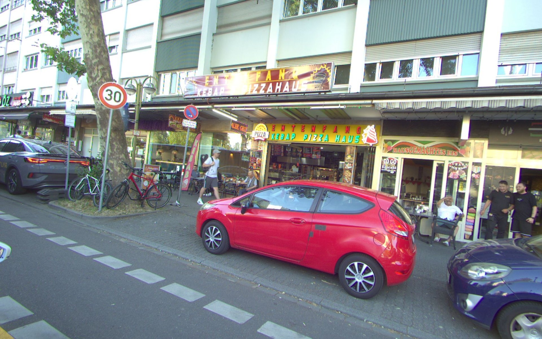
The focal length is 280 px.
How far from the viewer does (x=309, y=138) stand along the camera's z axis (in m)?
10.2

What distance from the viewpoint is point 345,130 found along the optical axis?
9.64 metres

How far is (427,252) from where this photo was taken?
6.40 meters

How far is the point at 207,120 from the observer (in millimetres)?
12973

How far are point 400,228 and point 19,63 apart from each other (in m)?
32.4

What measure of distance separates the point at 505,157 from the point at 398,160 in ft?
9.40

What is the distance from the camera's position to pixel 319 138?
10.1 meters

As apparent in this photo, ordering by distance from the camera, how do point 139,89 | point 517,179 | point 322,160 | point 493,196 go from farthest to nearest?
point 322,160
point 139,89
point 517,179
point 493,196

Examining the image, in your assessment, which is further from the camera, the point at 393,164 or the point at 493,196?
the point at 393,164

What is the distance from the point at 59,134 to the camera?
20.3 meters

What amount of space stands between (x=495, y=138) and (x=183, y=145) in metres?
19.6

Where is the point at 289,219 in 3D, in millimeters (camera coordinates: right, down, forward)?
(256, 610, 4217)

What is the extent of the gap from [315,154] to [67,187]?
996 cm

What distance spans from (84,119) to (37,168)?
12477 millimetres

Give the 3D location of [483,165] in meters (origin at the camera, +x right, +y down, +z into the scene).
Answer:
(5.89, -0.31, 7.78)

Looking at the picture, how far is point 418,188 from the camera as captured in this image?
13.2m

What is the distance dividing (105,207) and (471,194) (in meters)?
9.78

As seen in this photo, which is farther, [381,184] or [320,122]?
[320,122]

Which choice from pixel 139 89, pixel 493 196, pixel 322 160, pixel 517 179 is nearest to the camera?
pixel 493 196

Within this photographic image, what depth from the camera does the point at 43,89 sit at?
71.7ft

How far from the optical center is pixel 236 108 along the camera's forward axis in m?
9.53

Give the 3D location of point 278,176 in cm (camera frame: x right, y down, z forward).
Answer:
(32, -4, 1481)

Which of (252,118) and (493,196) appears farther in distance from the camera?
(252,118)
